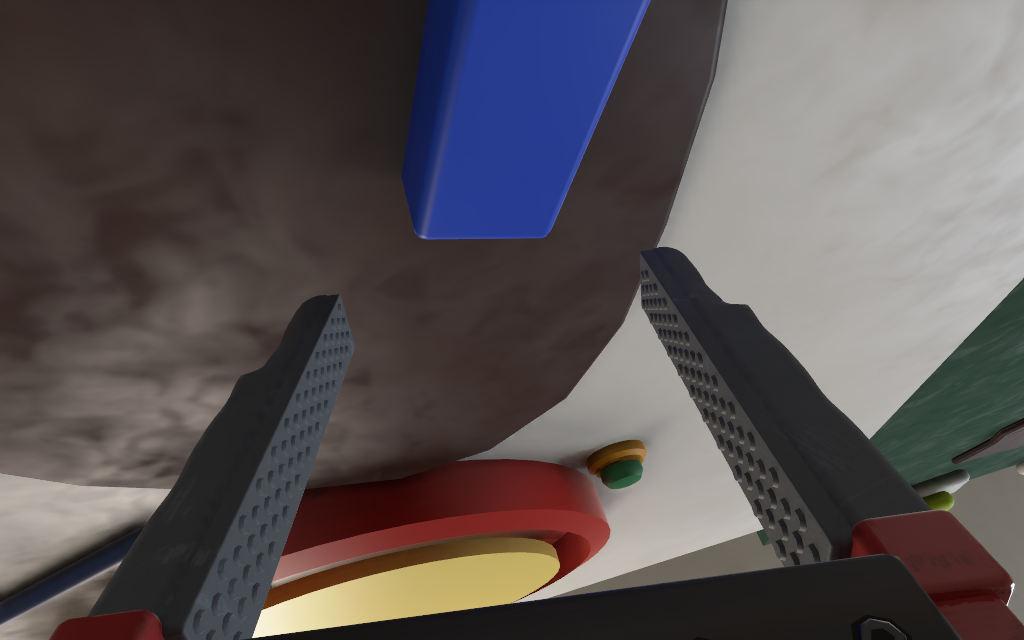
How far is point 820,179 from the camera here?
282 mm

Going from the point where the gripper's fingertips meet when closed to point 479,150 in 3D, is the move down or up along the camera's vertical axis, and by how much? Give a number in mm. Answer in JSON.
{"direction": "up", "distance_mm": 39}

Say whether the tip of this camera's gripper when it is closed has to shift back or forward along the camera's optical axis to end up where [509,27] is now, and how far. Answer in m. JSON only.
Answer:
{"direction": "back", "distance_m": 0.034}

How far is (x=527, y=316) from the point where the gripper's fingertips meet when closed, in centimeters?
12.0

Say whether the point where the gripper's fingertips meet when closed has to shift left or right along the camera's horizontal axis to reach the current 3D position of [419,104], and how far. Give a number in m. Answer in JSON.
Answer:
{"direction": "left", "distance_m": 0.020}

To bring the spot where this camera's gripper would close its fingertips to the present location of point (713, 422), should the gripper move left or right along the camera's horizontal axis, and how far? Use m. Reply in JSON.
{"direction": "right", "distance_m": 0.043}

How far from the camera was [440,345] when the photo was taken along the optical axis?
0.29 metres

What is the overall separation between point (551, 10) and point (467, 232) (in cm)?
6.9

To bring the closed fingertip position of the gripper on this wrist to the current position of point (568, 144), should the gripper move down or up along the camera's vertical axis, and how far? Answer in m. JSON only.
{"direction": "up", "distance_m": 0.042}

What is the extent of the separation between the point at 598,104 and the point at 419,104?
0.05 m

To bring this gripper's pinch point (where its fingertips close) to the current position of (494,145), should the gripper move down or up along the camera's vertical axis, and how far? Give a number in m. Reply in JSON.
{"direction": "up", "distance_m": 0.040}

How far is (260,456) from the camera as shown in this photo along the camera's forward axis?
0.345 ft

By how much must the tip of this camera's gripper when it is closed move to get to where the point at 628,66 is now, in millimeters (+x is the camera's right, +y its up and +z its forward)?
(41, 72, 19)

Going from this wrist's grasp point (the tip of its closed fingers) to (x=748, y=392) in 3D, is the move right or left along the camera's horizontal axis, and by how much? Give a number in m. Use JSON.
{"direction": "right", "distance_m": 0.045}

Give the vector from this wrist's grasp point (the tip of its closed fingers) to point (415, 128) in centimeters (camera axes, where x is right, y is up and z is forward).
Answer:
(-2.2, 4.8, 0.4)

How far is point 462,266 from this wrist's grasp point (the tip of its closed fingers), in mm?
80

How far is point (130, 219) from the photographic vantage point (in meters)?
0.18

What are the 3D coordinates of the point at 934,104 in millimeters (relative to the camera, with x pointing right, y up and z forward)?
(180, 92, 260)

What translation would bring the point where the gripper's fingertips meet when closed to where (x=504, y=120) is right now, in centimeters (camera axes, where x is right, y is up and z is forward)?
(0.3, 4.5, -1.4)

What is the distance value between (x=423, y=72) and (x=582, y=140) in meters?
0.05
